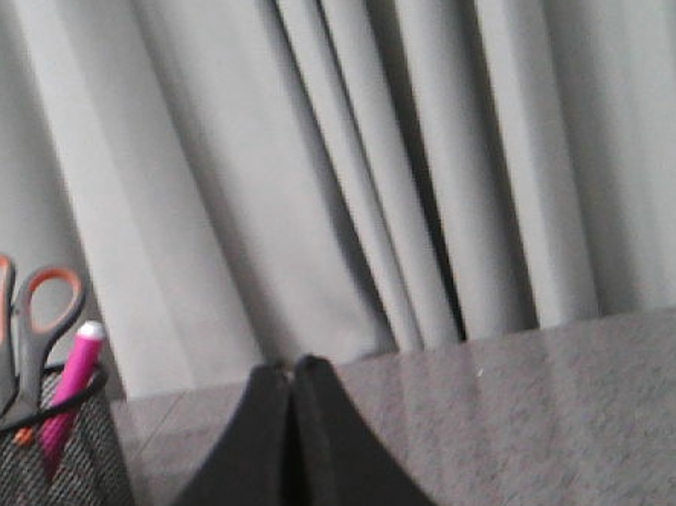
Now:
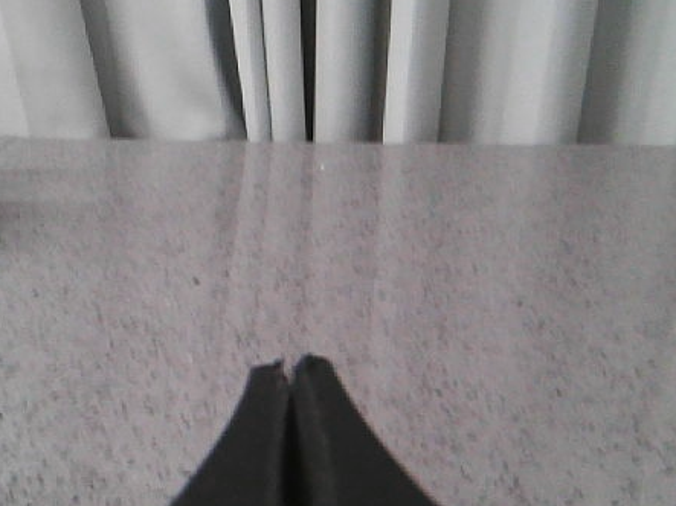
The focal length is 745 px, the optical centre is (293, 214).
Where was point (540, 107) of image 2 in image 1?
out of view
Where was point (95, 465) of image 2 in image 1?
out of view
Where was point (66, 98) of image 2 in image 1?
[223, 344]
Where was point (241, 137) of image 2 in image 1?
[393, 350]
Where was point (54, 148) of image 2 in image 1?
[219, 397]
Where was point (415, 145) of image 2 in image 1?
[576, 326]
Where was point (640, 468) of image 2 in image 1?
out of view
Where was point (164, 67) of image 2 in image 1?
[306, 296]
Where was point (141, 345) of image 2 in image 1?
out of view
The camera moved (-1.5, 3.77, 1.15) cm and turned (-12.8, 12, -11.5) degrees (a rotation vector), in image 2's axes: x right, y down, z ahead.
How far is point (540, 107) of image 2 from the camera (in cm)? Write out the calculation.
Match in image 1: out of view, so can't triangulate
Depth: about 60.8 cm
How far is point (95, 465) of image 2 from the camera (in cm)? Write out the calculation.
Match in image 1: out of view, so can't triangulate
Depth: about 24.2 cm
